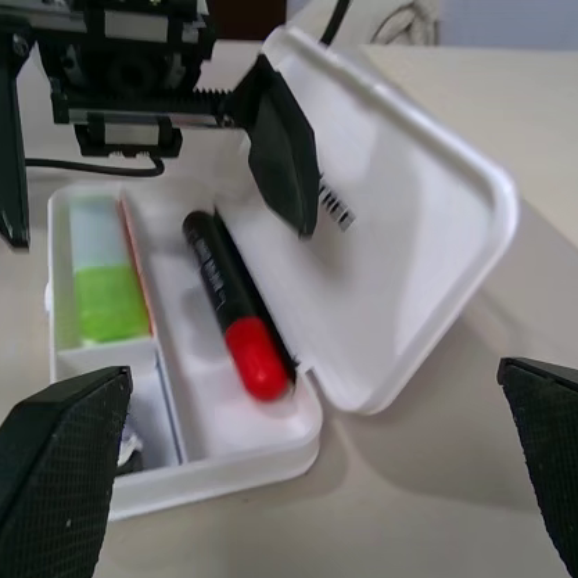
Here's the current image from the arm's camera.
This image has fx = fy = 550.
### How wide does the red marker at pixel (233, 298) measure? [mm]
20 millimetres

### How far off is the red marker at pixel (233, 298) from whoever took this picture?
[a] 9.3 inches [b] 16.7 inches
a

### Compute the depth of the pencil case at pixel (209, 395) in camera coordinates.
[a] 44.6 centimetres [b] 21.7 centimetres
b

